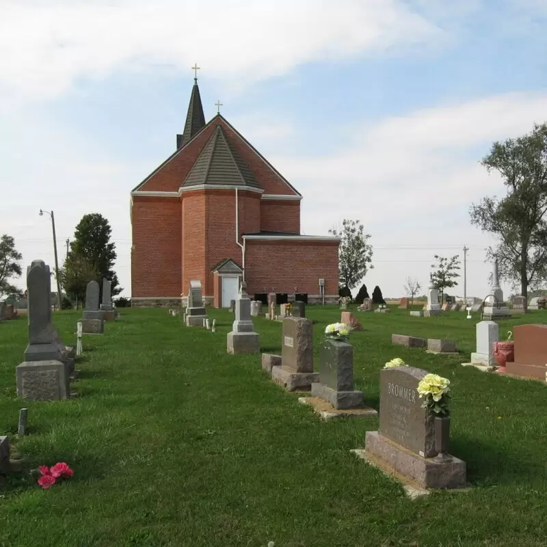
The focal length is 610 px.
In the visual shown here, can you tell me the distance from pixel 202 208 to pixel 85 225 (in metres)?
25.1

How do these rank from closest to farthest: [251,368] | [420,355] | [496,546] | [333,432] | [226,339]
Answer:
[496,546] → [333,432] → [251,368] → [420,355] → [226,339]

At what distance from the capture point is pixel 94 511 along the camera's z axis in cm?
477

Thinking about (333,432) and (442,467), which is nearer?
(442,467)

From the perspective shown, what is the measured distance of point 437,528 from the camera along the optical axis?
4.38 metres

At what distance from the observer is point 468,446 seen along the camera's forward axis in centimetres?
624

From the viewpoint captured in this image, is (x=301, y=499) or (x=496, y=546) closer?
(x=496, y=546)

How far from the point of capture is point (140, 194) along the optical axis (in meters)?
45.2

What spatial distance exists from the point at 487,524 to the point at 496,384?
6453 millimetres

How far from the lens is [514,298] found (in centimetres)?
4244

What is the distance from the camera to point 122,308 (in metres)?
42.4

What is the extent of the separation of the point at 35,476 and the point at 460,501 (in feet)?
12.3

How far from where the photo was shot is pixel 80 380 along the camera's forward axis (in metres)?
10.8

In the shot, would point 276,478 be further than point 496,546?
Yes

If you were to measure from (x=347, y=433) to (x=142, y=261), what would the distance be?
3936 cm

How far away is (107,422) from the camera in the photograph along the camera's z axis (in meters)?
7.59

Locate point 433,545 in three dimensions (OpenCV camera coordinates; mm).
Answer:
(1092, 1856, 4145)

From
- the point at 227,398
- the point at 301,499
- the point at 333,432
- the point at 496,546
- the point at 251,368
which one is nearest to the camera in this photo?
the point at 496,546

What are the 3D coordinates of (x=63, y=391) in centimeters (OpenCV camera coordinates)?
(-313, 176, 909)

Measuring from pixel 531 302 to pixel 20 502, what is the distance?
45741 mm

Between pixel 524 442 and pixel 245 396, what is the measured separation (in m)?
4.18

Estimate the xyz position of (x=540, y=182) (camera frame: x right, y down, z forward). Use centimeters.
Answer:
(1859, -631, 4238)

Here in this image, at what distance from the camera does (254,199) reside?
4422cm
